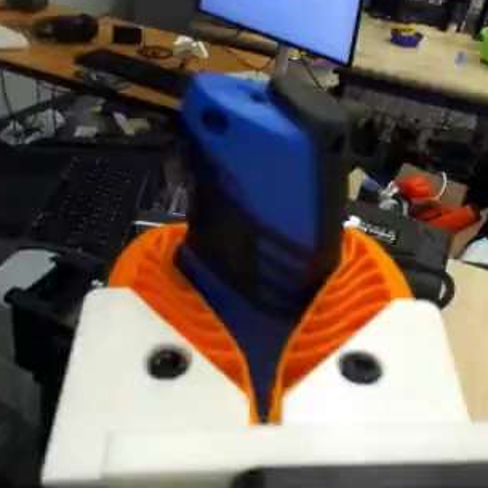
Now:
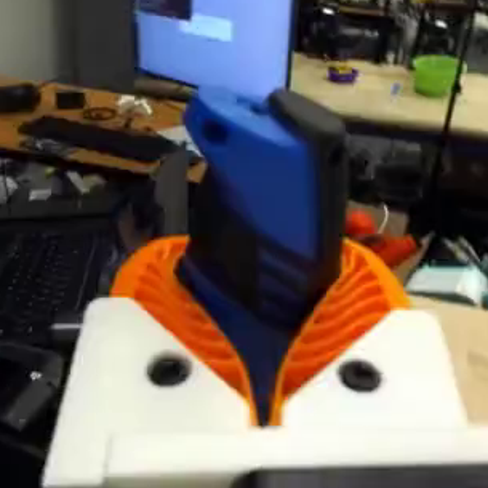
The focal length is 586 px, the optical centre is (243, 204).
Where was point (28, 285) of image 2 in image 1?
[79, 210]
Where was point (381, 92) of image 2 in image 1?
[445, 59]
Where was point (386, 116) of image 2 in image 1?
[448, 84]
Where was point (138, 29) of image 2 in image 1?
out of view
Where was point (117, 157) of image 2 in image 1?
[169, 96]
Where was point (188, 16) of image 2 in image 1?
out of view
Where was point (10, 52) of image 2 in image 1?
out of view
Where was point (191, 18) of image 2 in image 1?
out of view
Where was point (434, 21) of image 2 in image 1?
out of view
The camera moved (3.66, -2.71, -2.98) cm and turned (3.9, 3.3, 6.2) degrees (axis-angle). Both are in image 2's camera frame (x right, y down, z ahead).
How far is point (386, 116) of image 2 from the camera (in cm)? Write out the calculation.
Same point in image 1: (448, 84)
Lens distortion: small
Corrected for the turn = (448, 84) rotated by (-3.9, -3.3, -6.2) degrees = (397, 108)
Parallax in x = 397 - 386 = 11 px
Pixels from centre = 397 - 243 = 154 px
Depth = (focal length · move right - pixels from centre · move ahead) / parallax = (586 · 3.66 - 154 · (-2.98)) / 11 = (2144.76 - (-458.92)) / 11 = 2603.68 / 11 = 236.7 cm
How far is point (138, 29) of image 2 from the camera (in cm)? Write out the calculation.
Same point in image 1: out of view, so can't triangulate
Depth by eye ≈ 189.2 cm
